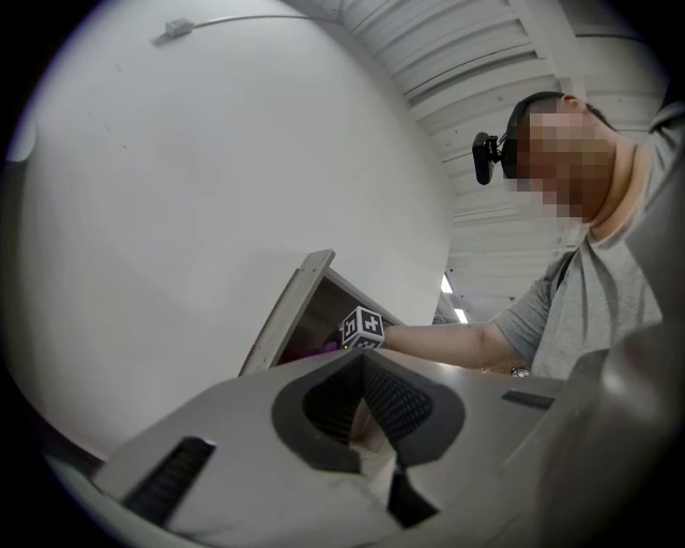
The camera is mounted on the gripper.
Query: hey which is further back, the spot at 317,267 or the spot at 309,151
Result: The spot at 309,151.
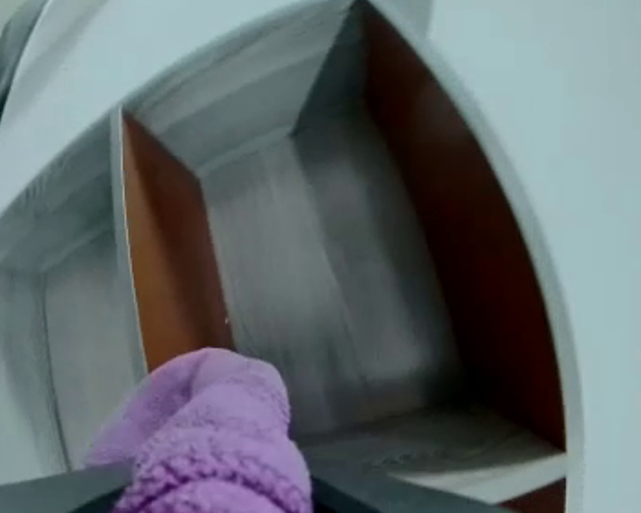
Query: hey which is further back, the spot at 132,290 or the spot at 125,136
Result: The spot at 125,136.
